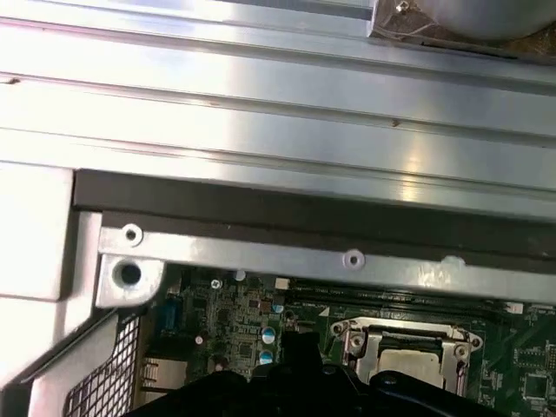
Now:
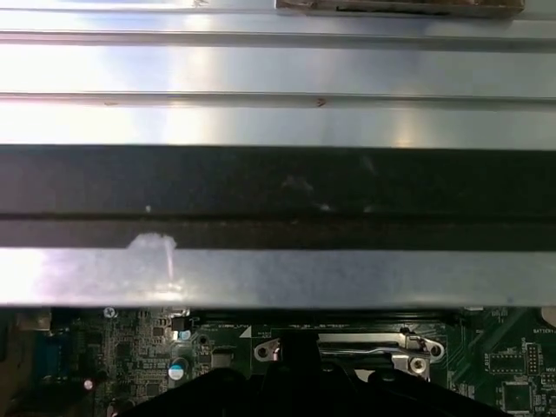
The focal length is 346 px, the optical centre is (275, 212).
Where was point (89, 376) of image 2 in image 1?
[198, 334]
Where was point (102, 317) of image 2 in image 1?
[208, 287]
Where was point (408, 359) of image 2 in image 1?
[454, 346]
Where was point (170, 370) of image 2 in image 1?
[264, 336]
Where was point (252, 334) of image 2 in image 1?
[329, 314]
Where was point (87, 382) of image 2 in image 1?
[198, 338]
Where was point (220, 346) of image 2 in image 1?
[302, 320]
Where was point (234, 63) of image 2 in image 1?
[328, 82]
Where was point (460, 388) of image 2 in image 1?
[491, 375]
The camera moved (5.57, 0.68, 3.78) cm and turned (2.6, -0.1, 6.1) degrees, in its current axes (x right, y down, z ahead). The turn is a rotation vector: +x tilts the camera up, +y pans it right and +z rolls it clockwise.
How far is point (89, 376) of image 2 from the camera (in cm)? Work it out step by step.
In image 1: (198, 334)
Lens distortion: small
Corrected for the turn = (198, 334) rotated by (-2.6, 0.1, -6.1) degrees = (212, 360)
Shift in x = 212 - 89 = 123 px
Pixels from centre = 212 - 275 = -63 px
Depth = (focal length * move right - pixels from centre * move ahead) / shift = (346 * 5.57 - (-63) * 3.78) / 123 = (1927.22 - (-238.14)) / 123 = 2165.36 / 123 = 17.6 cm
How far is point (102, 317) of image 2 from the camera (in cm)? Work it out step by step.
In image 1: (208, 287)
Lens distortion: small
Corrected for the turn = (208, 287) rotated by (-2.6, 0.1, -6.1) degrees = (217, 310)
Shift in x = 217 - 102 = 115 px
Pixels from centre = 217 - 275 = -58 px
Depth = (focal length * move right - pixels from centre * move ahead) / shift = (346 * 5.57 - (-58) * 3.78) / 115 = (1927.22 - (-219.24)) / 115 = 2146.46 / 115 = 18.7 cm
